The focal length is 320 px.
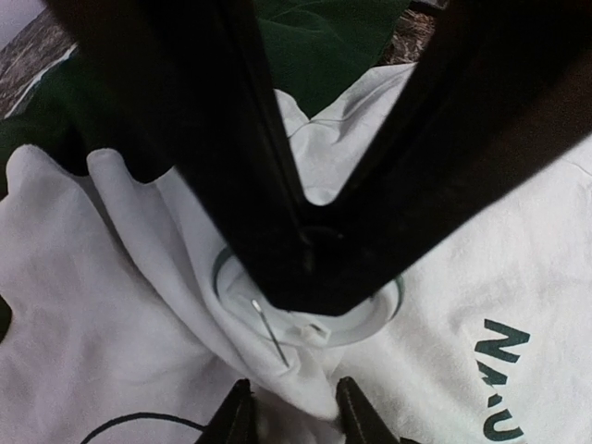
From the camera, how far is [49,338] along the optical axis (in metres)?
0.100

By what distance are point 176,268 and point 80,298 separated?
4.8 centimetres

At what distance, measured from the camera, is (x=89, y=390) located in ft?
0.316

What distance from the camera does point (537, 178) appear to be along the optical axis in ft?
0.484

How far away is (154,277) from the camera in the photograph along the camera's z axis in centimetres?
9.9

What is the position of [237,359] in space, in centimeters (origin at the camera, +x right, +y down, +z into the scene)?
(-1.5, 4.0, 8.6)

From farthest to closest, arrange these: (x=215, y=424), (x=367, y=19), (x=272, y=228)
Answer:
(x=367, y=19) > (x=215, y=424) > (x=272, y=228)

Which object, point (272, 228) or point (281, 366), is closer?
point (272, 228)

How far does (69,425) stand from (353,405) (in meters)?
0.111

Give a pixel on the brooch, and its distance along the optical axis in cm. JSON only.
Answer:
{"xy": [375, 317], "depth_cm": 6.7}

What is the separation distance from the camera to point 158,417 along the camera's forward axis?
0.317ft

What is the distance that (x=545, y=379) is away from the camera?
3.96 inches

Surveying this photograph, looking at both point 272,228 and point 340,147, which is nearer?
point 272,228

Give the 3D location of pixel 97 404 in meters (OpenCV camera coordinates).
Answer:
(-0.075, 0.071, 0.095)

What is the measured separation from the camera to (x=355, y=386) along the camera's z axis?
79 millimetres

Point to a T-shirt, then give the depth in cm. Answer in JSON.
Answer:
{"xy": [112, 324], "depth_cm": 10.3}

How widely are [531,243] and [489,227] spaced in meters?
0.028

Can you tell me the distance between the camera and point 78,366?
0.322 feet
